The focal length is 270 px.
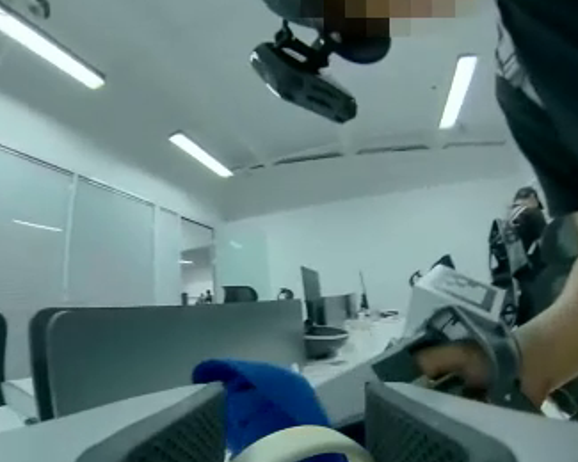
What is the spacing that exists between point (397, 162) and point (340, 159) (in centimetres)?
96.7

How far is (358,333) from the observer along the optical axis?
5.101 ft

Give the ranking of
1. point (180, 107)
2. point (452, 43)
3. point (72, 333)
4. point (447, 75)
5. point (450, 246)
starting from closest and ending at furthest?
point (72, 333), point (452, 43), point (447, 75), point (180, 107), point (450, 246)

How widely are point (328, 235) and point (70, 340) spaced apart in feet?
13.69

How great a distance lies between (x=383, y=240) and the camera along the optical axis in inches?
158.67

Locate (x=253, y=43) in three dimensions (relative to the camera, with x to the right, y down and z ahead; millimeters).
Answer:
(-368, -1959, 2510)

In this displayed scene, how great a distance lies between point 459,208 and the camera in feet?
12.56

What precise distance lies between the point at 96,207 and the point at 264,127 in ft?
8.27

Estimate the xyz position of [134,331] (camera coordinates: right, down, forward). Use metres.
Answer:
(-0.175, 0.111, 0.264)

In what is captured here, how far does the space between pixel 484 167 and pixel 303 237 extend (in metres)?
3.28

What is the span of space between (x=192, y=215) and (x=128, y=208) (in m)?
1.24

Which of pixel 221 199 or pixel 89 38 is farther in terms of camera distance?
pixel 221 199

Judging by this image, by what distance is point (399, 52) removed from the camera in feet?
8.32

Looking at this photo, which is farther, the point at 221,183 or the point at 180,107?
the point at 221,183

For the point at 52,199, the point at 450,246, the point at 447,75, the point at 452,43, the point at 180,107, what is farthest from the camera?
the point at 450,246

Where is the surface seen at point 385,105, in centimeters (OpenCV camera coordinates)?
(128.4, -171.4, 338.0)

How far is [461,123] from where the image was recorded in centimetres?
363.4

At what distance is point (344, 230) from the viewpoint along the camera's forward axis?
423.6cm

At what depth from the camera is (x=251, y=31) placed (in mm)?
2369

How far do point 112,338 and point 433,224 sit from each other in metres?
4.38

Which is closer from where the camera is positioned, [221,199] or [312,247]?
[312,247]

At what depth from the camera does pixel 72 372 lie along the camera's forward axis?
0.18 metres

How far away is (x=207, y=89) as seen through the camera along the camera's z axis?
307.0 centimetres
